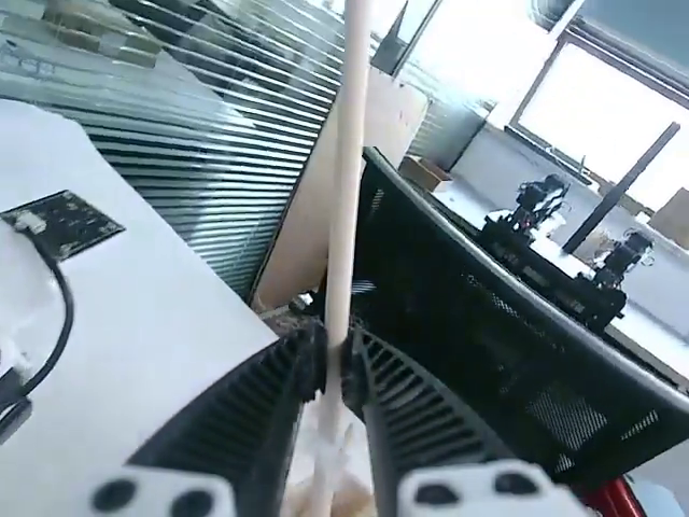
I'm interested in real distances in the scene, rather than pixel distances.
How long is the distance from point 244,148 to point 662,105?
63.75 inches

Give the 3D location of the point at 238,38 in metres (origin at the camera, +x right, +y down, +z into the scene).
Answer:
(-0.238, -0.448, 0.989)

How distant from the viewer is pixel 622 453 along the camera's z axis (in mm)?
536

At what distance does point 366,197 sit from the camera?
0.621 meters

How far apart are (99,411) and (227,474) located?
0.319 meters

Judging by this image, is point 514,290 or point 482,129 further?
point 482,129

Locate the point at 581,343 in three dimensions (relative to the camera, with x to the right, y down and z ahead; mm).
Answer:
(219, 82, 472)

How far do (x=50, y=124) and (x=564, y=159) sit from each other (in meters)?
1.899

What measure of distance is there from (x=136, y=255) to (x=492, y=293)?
37.5cm

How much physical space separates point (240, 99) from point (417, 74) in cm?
58.9

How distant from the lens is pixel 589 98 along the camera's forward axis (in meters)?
1.975

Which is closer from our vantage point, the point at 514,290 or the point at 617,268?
the point at 514,290

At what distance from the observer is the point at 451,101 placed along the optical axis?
1.709 metres

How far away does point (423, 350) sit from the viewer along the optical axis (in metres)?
0.642

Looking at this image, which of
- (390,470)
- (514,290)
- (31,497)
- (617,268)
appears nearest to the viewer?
(390,470)

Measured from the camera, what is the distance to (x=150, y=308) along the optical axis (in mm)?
451

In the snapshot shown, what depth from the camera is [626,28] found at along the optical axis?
1.817 meters

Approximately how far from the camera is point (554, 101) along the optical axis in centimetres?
203.9

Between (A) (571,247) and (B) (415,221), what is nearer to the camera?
(B) (415,221)

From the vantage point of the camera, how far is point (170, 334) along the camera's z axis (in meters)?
0.438

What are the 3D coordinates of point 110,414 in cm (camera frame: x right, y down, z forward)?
(-17.6, 11.2, 35.0)

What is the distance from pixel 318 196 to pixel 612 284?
0.724 meters

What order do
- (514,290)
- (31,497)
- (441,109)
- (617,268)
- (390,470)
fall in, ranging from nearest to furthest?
(390,470) → (31,497) → (514,290) → (617,268) → (441,109)
